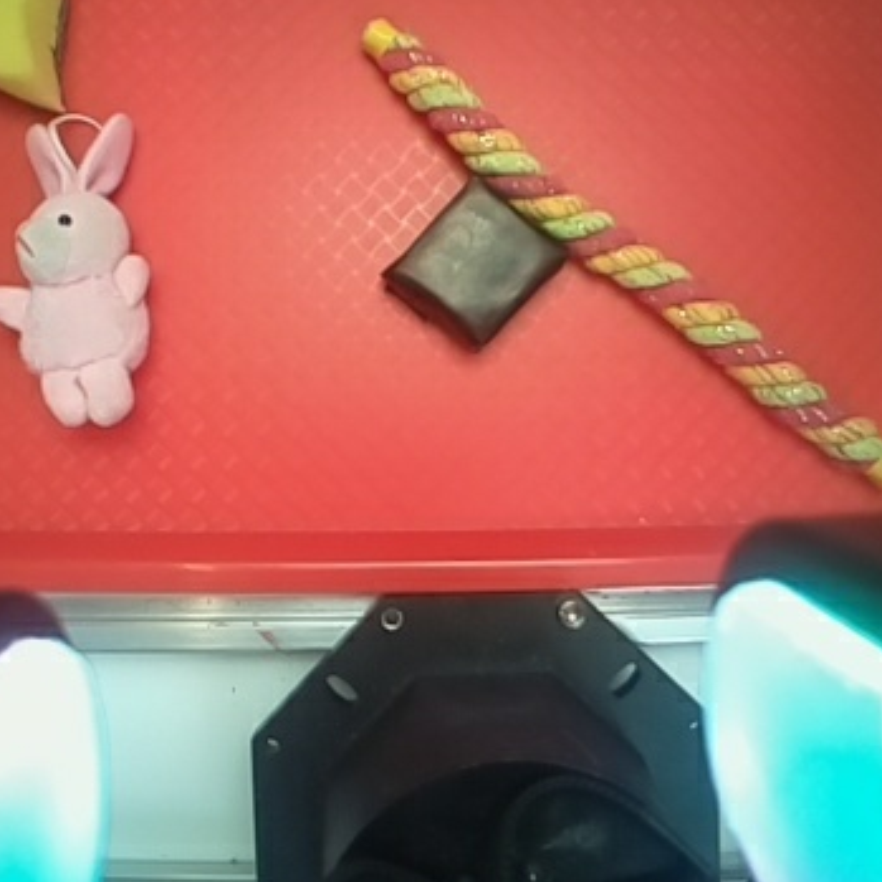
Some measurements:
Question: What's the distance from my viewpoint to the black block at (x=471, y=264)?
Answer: Maybe 11.3 inches.

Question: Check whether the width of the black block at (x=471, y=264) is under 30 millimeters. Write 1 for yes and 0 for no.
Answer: 0

